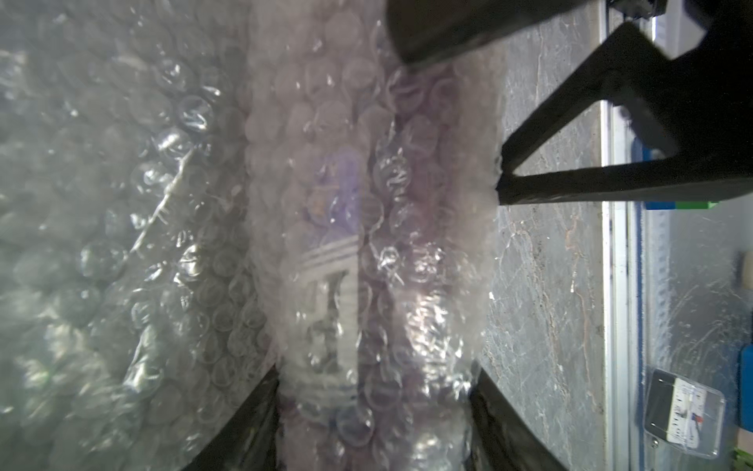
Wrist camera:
- Cam view up-or-down from the gripper's centerline for the bubble wrap at pixel [122, 204]: Up
- axial distance tip to the bubble wrap at pixel [122, 204]: 0.5 inches
- the bubble wrap at pixel [122, 204] left-right relation to gripper: Left
